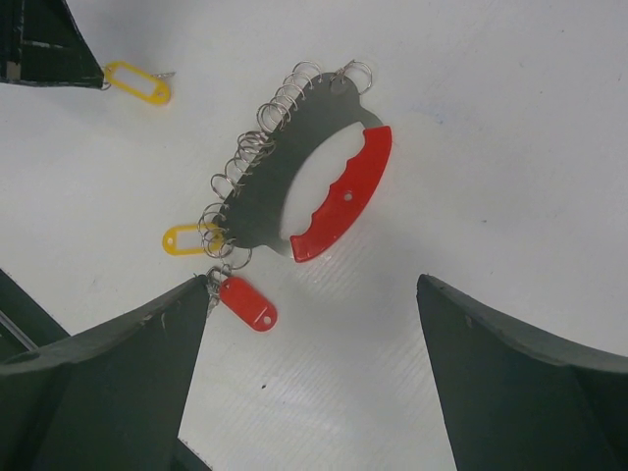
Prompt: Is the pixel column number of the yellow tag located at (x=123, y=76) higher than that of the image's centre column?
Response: No

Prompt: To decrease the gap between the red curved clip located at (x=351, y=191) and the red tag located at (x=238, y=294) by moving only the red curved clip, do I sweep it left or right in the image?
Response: Left

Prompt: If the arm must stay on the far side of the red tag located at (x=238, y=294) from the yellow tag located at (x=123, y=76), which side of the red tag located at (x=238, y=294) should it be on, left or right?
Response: Right

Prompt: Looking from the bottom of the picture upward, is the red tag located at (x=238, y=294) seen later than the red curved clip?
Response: No

